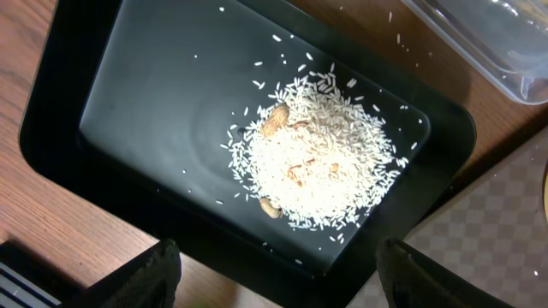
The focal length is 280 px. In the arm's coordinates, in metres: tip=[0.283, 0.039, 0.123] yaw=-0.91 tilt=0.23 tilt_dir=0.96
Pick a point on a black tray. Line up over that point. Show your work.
Black tray: pixel (60, 154)
Spot straight below the gripper: (285, 161)
Error right in the picture ≈ -0.182 m
Error up in the picture ≈ 0.001 m
Picture right, in the arm's axes = (cos(yaw), sin(yaw)) = (cos(-0.91), sin(-0.91)) = (0.614, -0.790)
Picture up, in the arm's axes = (-sin(yaw), cos(yaw)) = (0.790, 0.614)
Move = error right * picture right + error up * picture up = -0.182 * (0.614, -0.790) + 0.001 * (0.790, 0.614) = (-0.111, 0.144) m
Goal = tip + move = (0.283, 0.039) + (-0.111, 0.144) = (0.172, 0.183) m
Length of the move = sqrt((-0.111)^2 + 0.144^2) = 0.182 m
Lined up before moving (within 0.02 m)? 0.182 >= 0.02, so no
